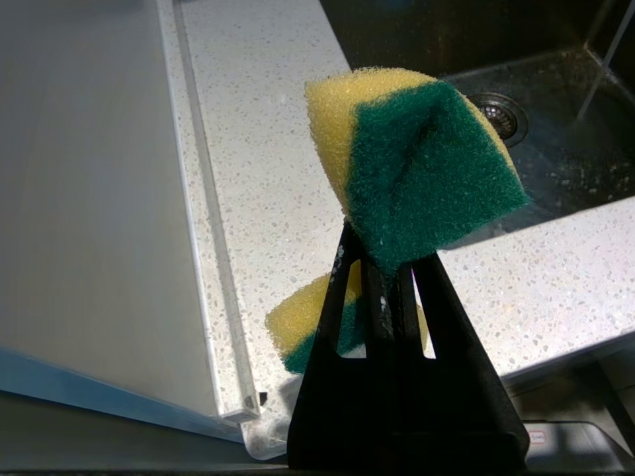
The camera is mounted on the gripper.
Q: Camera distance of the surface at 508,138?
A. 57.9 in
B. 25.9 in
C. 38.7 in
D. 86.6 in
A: B
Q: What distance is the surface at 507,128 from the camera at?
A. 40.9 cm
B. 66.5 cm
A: B
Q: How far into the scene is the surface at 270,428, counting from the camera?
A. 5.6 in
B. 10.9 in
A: B
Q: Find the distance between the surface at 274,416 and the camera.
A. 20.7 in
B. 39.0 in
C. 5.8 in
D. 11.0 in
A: D
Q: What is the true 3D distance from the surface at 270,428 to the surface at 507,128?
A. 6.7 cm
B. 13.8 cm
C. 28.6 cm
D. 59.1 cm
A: D
